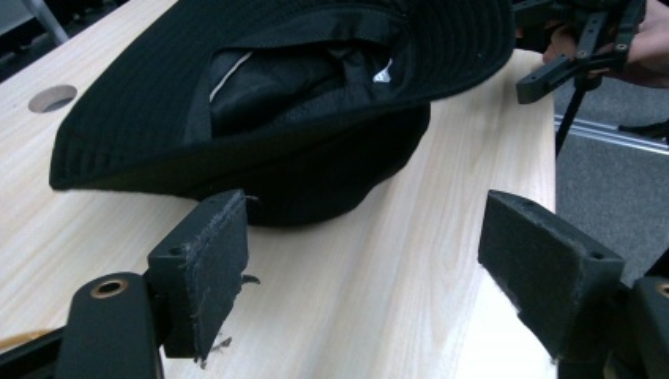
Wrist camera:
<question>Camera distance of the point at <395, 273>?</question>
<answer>~24.4 centimeters</answer>
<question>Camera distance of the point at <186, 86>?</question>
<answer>~27.1 centimeters</answer>
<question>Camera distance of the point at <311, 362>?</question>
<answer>~21.1 centimeters</answer>
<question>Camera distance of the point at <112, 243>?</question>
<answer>~26.7 centimeters</answer>
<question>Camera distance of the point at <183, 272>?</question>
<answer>~6.5 centimeters</answer>
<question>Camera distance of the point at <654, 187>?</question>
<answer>~110.0 centimeters</answer>
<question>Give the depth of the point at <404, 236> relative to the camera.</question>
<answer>~26.2 centimeters</answer>
